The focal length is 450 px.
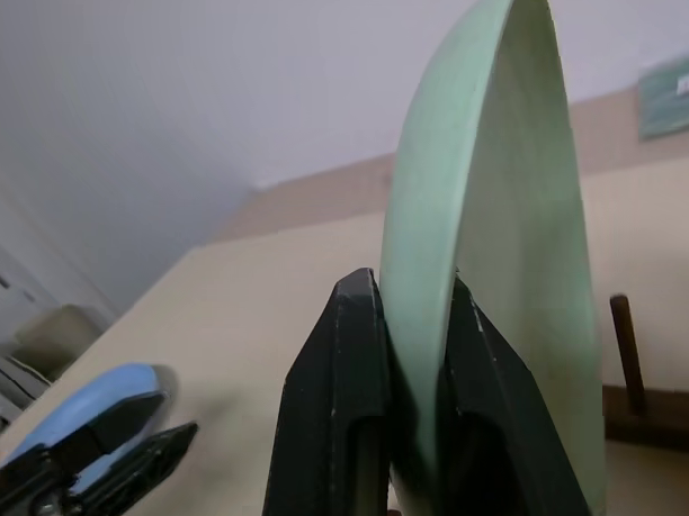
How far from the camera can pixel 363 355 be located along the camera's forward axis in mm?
62

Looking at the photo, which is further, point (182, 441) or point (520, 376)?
point (182, 441)

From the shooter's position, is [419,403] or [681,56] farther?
[681,56]

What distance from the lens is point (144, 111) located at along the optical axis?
0.876 meters

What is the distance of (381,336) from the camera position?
6.5 cm

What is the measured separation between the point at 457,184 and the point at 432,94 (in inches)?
0.75

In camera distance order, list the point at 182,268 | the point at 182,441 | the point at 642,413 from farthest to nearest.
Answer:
the point at 182,268 > the point at 182,441 > the point at 642,413

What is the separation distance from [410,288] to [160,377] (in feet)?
1.688

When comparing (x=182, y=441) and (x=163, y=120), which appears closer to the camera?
(x=182, y=441)

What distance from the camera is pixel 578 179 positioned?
0.639 feet

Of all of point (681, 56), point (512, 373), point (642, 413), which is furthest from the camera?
point (681, 56)

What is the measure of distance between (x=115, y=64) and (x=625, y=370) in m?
0.950

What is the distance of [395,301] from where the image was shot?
6.7 cm

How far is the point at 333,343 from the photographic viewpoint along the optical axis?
66 mm

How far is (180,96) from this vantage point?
83.0 centimetres

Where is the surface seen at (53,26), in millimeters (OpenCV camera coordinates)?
(-557, -444, 836)

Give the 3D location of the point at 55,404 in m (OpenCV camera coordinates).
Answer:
(-0.398, 0.202, 0.608)

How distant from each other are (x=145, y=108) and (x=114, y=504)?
0.801 m

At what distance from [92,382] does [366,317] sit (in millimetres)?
576

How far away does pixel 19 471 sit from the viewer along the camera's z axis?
0.257m

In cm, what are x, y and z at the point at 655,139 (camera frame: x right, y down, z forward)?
(28.5, -10.8, 40.1)

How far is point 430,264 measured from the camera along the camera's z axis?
0.208ft

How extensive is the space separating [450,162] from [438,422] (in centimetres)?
3.7
